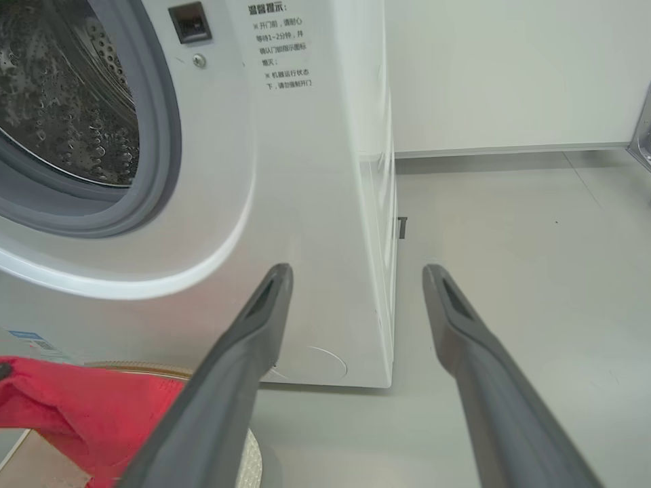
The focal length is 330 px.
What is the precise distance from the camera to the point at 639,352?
42.7 cm

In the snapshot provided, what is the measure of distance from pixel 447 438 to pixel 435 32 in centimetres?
75.7

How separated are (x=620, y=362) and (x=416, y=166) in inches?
28.37

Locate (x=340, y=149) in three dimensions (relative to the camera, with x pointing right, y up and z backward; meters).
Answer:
(0.010, 0.066, -0.238)

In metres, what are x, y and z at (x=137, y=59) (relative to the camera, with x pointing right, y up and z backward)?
(-0.128, 0.125, -0.237)

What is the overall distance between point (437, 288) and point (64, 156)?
0.644 meters

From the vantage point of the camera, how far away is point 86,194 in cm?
39.5

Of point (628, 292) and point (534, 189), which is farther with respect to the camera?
point (534, 189)

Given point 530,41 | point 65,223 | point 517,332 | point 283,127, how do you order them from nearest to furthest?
point 283,127 < point 65,223 < point 517,332 < point 530,41

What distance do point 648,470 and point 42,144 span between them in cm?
92.0

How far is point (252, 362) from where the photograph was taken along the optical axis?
7.7 cm

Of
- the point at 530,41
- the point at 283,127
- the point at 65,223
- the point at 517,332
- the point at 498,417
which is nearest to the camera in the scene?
the point at 498,417

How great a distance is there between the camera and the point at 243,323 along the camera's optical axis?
0.278 ft

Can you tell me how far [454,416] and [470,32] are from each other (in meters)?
0.730

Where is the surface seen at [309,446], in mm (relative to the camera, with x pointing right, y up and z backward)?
(-23, -273, -426)

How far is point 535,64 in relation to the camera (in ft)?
2.267

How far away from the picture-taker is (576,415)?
384mm

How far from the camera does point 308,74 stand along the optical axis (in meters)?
0.213

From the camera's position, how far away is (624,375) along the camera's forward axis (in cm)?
40.8

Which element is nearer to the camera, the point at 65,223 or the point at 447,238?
the point at 65,223

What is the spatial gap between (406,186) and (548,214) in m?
0.353

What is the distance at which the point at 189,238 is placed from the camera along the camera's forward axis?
1.119 feet

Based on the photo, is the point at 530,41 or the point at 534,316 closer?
the point at 534,316
